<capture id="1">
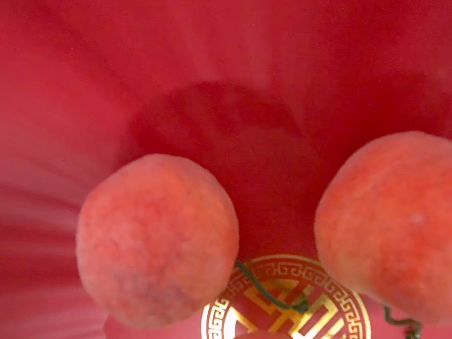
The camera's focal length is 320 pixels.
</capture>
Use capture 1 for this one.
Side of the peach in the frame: left.
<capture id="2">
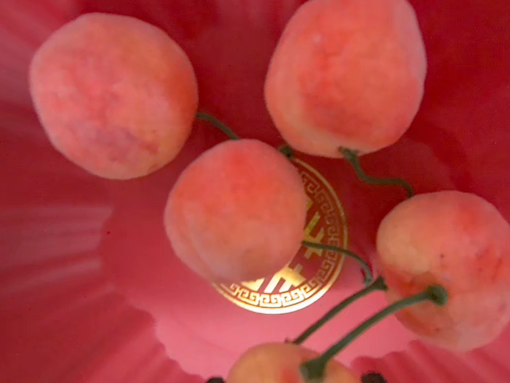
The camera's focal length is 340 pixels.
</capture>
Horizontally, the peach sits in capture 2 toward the left.
